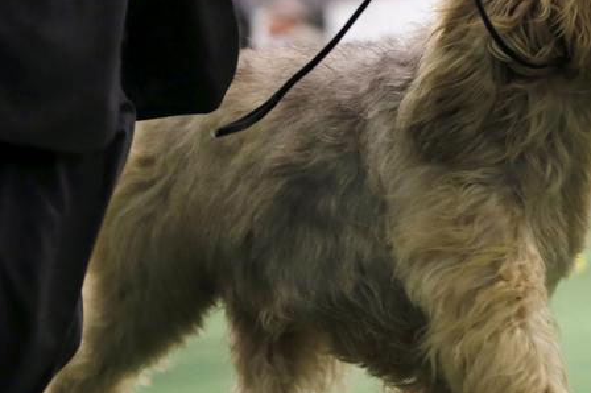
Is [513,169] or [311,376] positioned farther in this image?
[311,376]

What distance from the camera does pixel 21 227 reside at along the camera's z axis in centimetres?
263

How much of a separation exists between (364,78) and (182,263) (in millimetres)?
580

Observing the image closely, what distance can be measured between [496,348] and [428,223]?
0.29m

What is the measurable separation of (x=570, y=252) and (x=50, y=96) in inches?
50.3

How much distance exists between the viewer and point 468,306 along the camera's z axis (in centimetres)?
325

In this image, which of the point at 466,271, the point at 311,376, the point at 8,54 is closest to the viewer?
the point at 8,54

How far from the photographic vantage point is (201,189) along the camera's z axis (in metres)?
3.83

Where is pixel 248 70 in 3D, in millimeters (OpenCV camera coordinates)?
(-101, -273, 3976)

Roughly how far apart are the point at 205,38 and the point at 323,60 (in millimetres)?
863

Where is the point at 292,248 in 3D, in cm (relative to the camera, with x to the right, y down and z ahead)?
(-1, 10, 363)

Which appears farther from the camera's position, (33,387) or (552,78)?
(552,78)

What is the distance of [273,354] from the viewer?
3.94m

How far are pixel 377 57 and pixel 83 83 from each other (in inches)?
47.3

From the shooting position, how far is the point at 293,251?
3.63m

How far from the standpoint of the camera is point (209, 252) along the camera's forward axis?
3840 millimetres

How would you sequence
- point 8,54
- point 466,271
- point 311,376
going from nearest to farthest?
point 8,54, point 466,271, point 311,376

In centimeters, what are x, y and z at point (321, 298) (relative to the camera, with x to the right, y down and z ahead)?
(5, 20, 358)

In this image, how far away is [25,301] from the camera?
2.64m

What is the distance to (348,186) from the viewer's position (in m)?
3.57

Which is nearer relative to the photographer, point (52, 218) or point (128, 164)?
point (52, 218)

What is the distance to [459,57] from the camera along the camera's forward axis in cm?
339

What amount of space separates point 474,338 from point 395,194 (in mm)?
360
